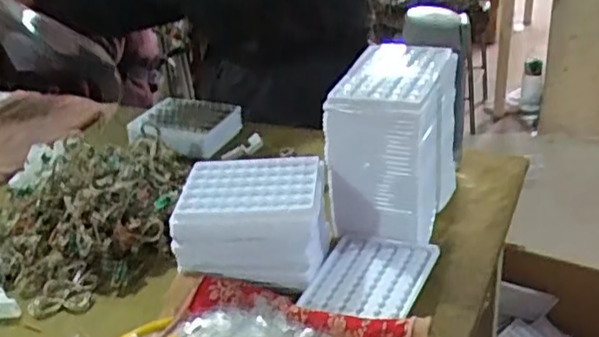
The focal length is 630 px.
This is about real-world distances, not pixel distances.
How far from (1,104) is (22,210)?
429 millimetres

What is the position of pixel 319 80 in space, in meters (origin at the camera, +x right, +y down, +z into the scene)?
(0.030, -0.137, 0.973)

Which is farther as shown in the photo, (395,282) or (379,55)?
(379,55)

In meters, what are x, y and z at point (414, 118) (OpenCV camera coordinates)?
(0.096, -0.041, 0.519)

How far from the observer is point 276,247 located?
0.546 metres

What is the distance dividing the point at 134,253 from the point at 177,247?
8.4 cm

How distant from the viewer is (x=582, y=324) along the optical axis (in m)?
1.221

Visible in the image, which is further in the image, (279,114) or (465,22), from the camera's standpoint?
(279,114)

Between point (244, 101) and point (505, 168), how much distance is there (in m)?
0.599

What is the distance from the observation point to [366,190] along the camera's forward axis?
581 mm

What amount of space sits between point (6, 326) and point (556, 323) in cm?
103.1

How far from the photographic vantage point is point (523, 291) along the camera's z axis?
47.52 inches

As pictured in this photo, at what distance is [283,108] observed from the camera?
3.762 ft

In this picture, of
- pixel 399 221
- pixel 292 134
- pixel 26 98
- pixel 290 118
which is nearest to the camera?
pixel 399 221

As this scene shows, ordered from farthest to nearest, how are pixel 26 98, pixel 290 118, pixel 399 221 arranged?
pixel 290 118 → pixel 26 98 → pixel 399 221

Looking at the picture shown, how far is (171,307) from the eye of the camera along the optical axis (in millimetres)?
538

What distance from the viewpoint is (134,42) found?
4.628ft

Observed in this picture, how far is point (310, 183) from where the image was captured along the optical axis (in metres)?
0.551

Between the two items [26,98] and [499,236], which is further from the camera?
[26,98]

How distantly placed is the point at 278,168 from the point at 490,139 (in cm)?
183.0

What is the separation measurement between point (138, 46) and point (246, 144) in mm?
753

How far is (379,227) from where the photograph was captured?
1.971 ft

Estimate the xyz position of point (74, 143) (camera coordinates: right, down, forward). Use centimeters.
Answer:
(-23.1, -2.5, 64.0)
